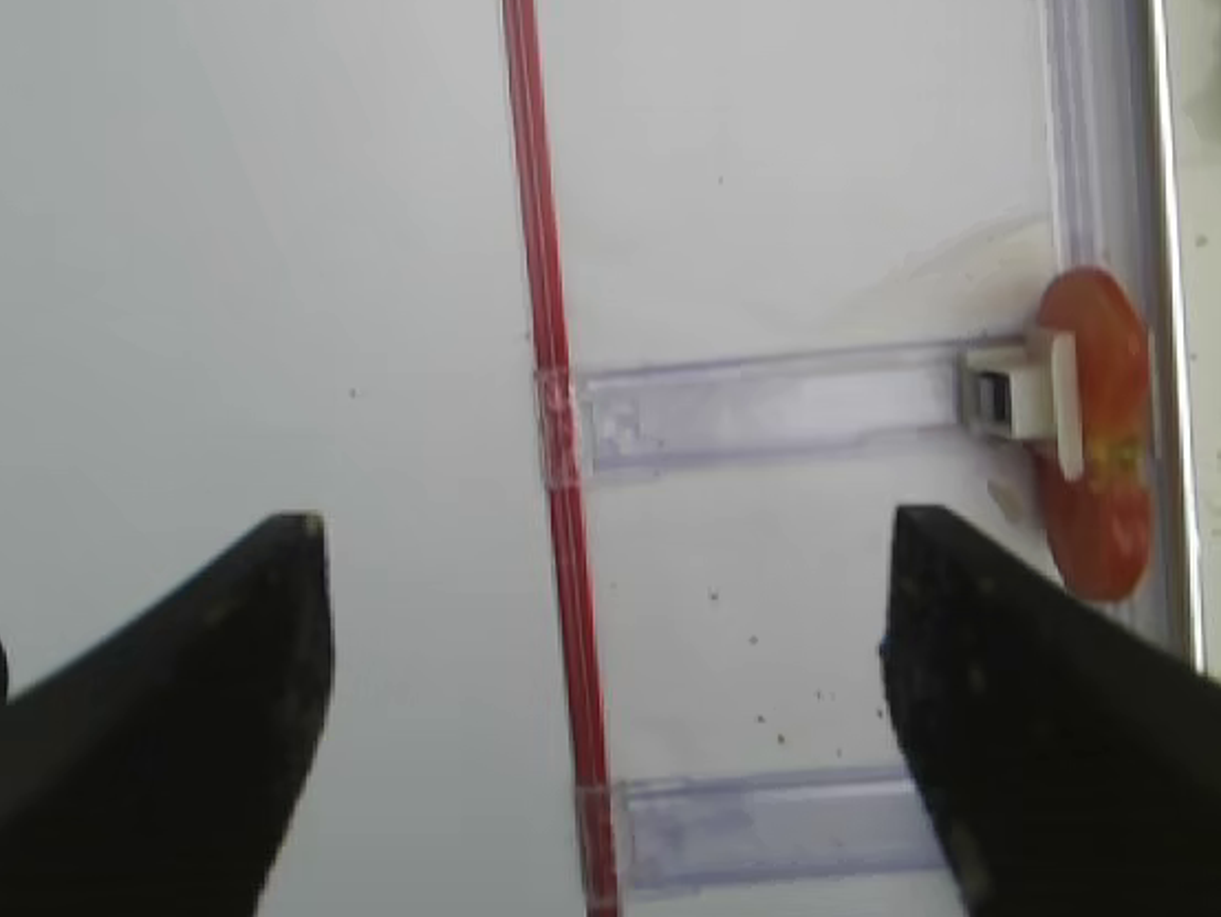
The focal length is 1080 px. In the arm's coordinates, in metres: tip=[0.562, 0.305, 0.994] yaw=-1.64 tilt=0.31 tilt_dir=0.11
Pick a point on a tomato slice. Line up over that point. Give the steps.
Tomato slice: at (1096, 514)
Going straight down, the gripper lands at: (638, 377)
Offset right in the picture ≈ 0.122 m
Offset up in the picture ≈ -0.031 m
Picture right, in the arm's axes = (cos(yaw), sin(yaw)) = (cos(-1.64), sin(-1.64)) = (-0.069, -0.998)
Picture up, in the arm's axes = (-sin(yaw), cos(yaw)) = (0.998, -0.069)
Move = offset right × picture right + offset up × picture up = 0.122 × (-0.069, -0.998) + (-0.031) × (0.998, -0.069) = (-0.039, -0.120) m
Goal = tip + move = (0.562, 0.305) + (-0.039, -0.120) = (0.523, 0.185) m
Distance to move = √((-0.039)² + (-0.120)²) = 0.126 m
Lined up already (within 0.02 m)? 0.126 ≥ 0.02, so no
